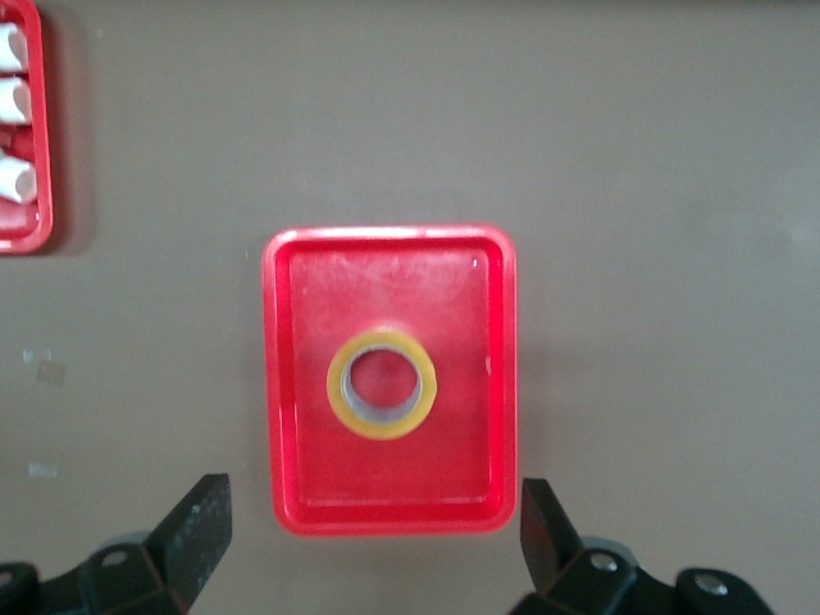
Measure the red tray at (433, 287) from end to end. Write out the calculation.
True size ≈ 32.9 cm
Endpoints: (388, 228), (393, 533)
Apparent size = √((393 − 388)² + (533 − 228)²) = 305 px
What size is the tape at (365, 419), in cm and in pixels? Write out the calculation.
True size ≈ 11.3 cm
Endpoints: (381, 328), (381, 438)
Apparent size = 438 − 328 = 110 px
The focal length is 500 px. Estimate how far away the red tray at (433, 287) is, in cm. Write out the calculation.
Distance from the camera = focal length × true size ÷ apparent size = 500 × 32.9 ÷ 305 = 53.9 cm
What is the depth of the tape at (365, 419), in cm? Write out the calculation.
Distance from the camera = focal length × true size ÷ apparent size = 500 × 11.3 ÷ 110 = 51.4 cm
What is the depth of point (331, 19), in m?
0.528
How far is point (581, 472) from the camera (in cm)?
56.5
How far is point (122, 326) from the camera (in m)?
0.550
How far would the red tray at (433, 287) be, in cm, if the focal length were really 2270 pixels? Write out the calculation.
Distance from the camera = focal length × true size ÷ apparent size = 2270 × 32.9 ÷ 305 = 244.9 cm
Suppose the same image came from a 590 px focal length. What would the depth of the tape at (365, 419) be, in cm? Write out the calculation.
Distance from the camera = focal length × true size ÷ apparent size = 590 × 11.3 ÷ 110 = 60.6 cm
